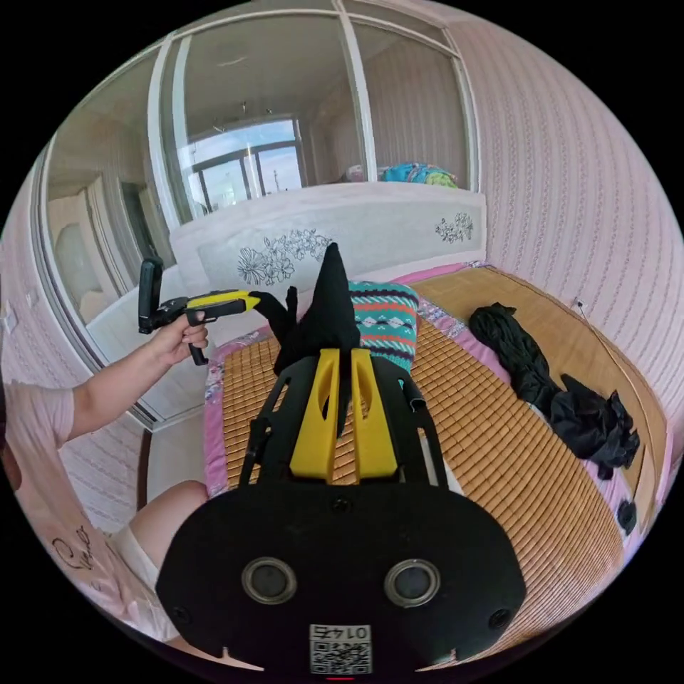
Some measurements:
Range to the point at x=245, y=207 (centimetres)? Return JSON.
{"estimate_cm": 49.2}
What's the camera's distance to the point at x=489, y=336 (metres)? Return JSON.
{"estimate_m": 0.534}
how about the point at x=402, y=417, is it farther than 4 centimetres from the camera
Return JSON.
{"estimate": true}
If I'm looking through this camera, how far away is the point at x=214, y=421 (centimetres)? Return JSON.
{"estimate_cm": 45.3}
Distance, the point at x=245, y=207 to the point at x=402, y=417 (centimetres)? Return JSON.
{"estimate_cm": 71.1}
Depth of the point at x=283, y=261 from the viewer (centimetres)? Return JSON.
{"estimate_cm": 62.9}
